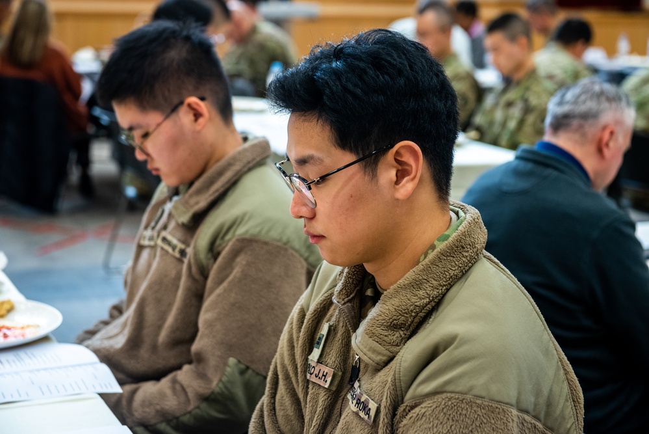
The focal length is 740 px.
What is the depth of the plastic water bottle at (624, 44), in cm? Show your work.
Edge pixels: (623, 32), (623, 56)
Physical size ~ 26.4 cm
Apparent size = 56 - 32 = 24 px
Distance = focal length * physical size / apparent size = 740 * 26.4 / 24 = 814.0 cm
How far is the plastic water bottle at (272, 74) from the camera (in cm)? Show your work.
Edge pixels: (283, 65), (266, 84)
Physical size ~ 18.0 cm
Apparent size = sqrt((283 - 266)**2 + (84 - 65)**2) = 25 px
Distance = focal length * physical size / apparent size = 740 * 18.0 / 25 = 532.8 cm
